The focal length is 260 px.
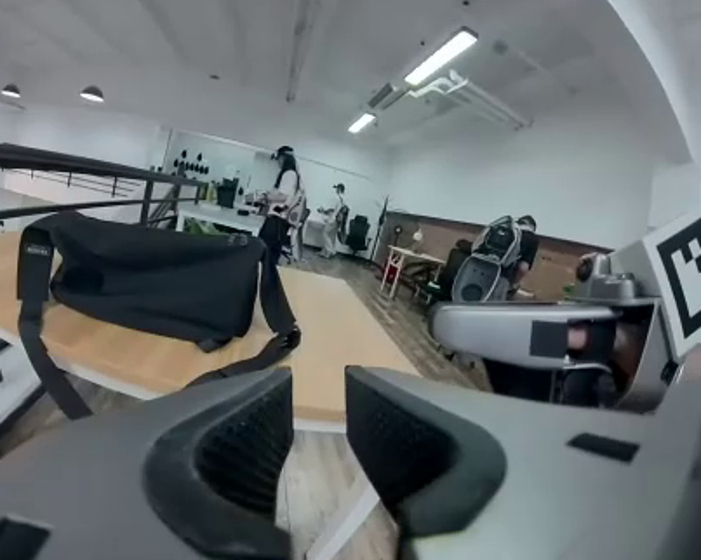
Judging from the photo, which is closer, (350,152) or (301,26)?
(301,26)

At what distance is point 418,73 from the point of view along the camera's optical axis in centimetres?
241.9

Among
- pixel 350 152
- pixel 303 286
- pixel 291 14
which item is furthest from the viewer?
pixel 350 152

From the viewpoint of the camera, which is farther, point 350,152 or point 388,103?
point 350,152

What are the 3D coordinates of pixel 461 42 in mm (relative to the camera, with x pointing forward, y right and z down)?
(1725, 1077, -2051)

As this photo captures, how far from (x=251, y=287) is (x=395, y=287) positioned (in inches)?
147.65

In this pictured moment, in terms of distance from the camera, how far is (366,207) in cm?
593.5

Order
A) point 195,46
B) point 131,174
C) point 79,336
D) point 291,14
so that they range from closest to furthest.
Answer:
point 79,336 < point 131,174 < point 291,14 < point 195,46

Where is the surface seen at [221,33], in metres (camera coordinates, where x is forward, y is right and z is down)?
(2.872, -2.031, -4.049)

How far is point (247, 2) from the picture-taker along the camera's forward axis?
2158mm

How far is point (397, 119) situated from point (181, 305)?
5368 mm

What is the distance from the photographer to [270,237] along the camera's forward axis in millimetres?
2648

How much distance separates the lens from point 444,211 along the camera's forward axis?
4.103m

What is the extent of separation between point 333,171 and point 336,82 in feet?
6.600

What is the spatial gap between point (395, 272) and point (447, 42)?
10.764 ft

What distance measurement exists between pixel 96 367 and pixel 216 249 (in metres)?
0.269

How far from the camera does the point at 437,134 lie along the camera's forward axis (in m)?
4.411

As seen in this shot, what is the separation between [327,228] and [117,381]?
5.560 metres

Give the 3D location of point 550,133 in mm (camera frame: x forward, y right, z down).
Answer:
(2431, 2387, -1598)

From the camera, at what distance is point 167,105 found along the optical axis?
4.299 metres

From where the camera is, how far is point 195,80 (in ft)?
14.548

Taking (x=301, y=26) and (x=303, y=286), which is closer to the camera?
(x=303, y=286)

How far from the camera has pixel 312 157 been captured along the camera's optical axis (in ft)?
18.135
